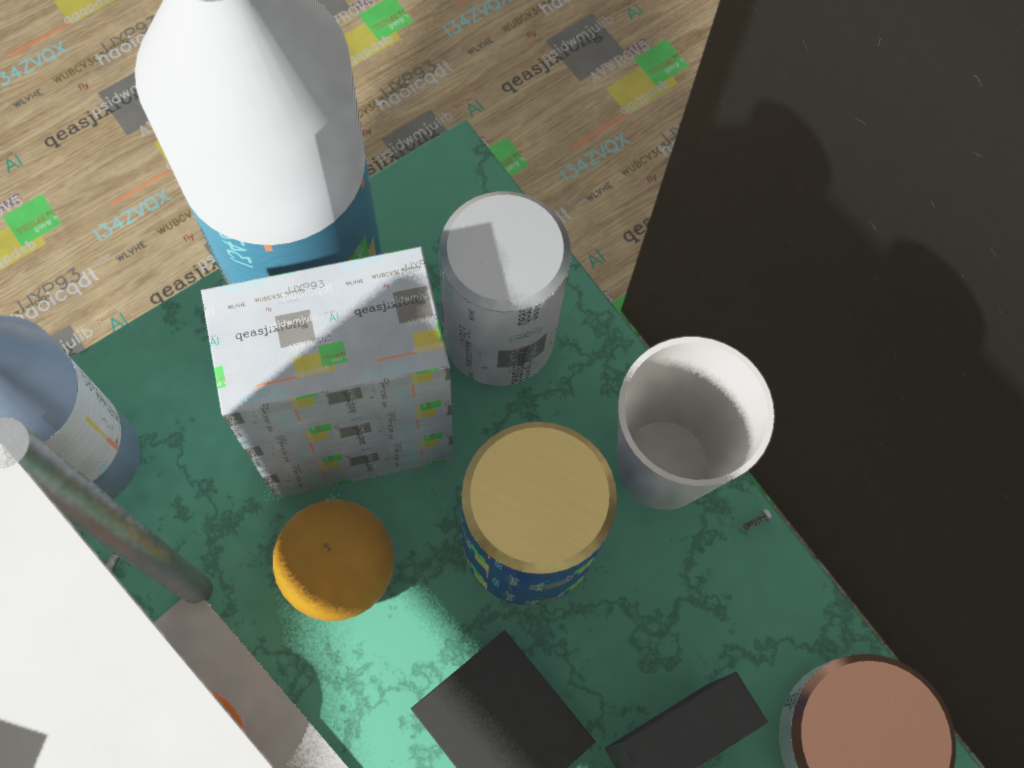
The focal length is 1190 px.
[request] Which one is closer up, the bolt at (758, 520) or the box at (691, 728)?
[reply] box
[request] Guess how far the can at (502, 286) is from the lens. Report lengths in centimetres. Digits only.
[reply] 58.4
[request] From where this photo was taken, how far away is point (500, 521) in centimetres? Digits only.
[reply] 55.8
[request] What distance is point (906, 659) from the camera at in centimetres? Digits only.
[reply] 129.2
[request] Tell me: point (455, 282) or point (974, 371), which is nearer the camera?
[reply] point (455, 282)
